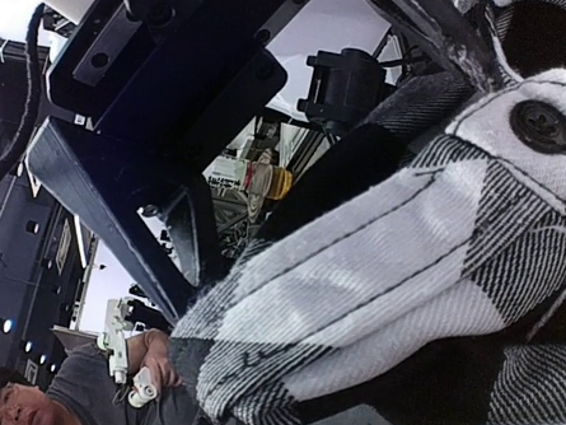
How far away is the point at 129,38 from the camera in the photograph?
0.127 meters

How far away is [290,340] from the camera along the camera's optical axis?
68mm

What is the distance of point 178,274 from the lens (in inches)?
4.41

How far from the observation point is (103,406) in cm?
96.5

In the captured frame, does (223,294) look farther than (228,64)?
No

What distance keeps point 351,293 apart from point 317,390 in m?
0.016

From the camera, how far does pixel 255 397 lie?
6.5 cm

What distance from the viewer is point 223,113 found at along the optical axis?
154 millimetres

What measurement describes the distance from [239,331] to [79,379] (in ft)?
3.735

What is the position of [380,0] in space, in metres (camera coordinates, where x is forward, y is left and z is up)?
(0.113, -0.029, 0.060)

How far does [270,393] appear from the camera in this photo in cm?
6.5

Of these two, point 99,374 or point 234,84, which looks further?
point 99,374

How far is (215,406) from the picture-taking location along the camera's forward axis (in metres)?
0.069

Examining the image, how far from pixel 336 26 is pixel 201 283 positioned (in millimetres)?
607

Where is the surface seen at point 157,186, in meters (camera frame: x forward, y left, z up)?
(0.142, 0.042, 0.009)

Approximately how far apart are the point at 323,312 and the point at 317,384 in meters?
0.012

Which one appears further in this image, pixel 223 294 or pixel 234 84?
pixel 234 84
